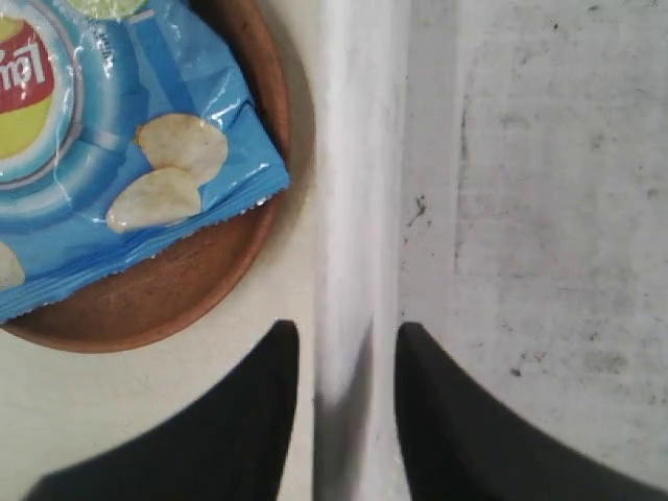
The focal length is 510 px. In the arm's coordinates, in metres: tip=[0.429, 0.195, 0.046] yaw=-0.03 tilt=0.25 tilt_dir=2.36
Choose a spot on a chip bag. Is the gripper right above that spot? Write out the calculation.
Chip bag: at (105, 137)
Where the gripper would land: (364, 303)
Gap right in the picture ≈ -0.069 m
Gap up in the picture ≈ 0.053 m
Picture right, in the arm's axes = (cos(yaw), sin(yaw)) = (cos(-0.03), sin(-0.03)) = (1.000, -0.030)
Picture up, in the arm's axes = (-sin(yaw), cos(yaw)) = (0.030, 1.000)
Move = gap right × picture right + gap up × picture up = -0.069 × (1.000, -0.030) + 0.053 × (0.030, 1.000) = (-0.067, 0.055) m
Target = tip + move = (0.429, 0.195) + (-0.067, 0.055) = (0.362, 0.250) m
Distance to move = √((-0.067)² + 0.055²) = 0.087 m
Lined up (within 0.02 m)? 0.087 ≥ 0.02, so no
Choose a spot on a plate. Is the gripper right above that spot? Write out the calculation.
Plate: at (198, 304)
Where the gripper would land: (364, 303)
Gap right in the picture ≈ -0.052 m
Gap up in the picture ≈ 0.001 m
Picture right, in the arm's axes = (cos(yaw), sin(yaw)) = (cos(-0.03), sin(-0.03)) = (1.000, -0.030)
Picture up, in the arm's axes = (-sin(yaw), cos(yaw)) = (0.030, 1.000)
Move = gap right × picture right + gap up × picture up = -0.052 × (1.000, -0.030) + 0.001 × (0.030, 1.000) = (-0.052, 0.003) m
Target = tip + move = (0.429, 0.195) + (-0.052, 0.003) = (0.377, 0.198) m
Distance to move = √((-0.052)² + 0.003²) = 0.052 m
Lined up (within 0.02 m)? 0.052 ≥ 0.02, so no
